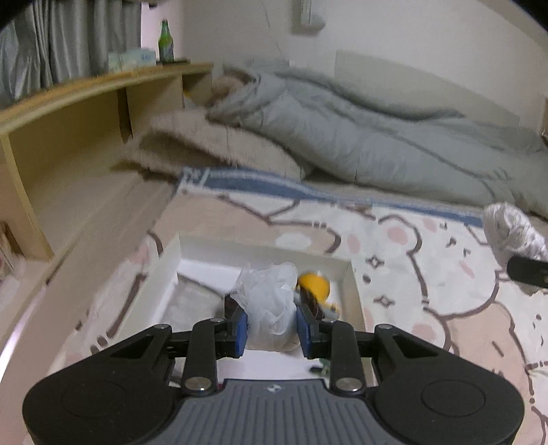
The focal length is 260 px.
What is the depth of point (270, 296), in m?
0.142
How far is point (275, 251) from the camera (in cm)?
38.3
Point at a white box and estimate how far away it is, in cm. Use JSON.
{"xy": [214, 263], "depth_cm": 40.1}
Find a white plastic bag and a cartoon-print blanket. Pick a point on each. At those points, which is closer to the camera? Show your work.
White plastic bag: at (263, 292), depth ≈ 14.3 cm
Cartoon-print blanket: at (431, 275), depth ≈ 41.0 cm
Comparison: 14.3 < 41.0
Answer: white plastic bag
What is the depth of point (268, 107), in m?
0.553
